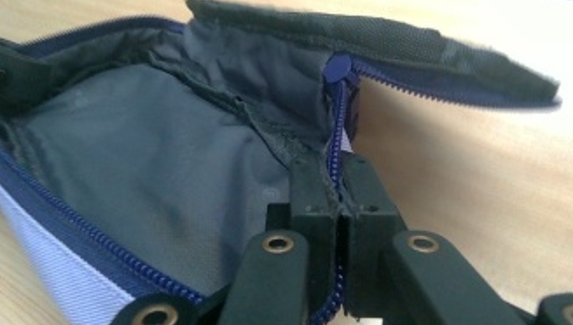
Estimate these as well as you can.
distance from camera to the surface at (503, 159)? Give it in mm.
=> Approximately 208 mm.
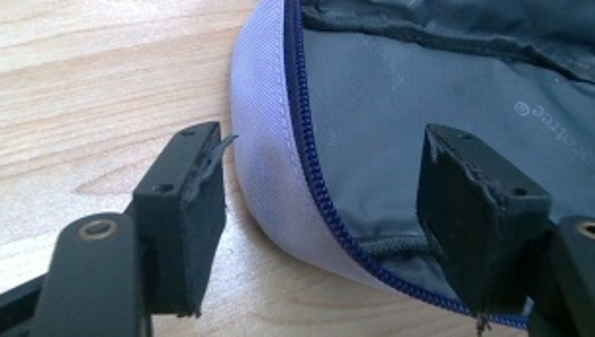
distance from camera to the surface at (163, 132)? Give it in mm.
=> Approximately 141 mm.
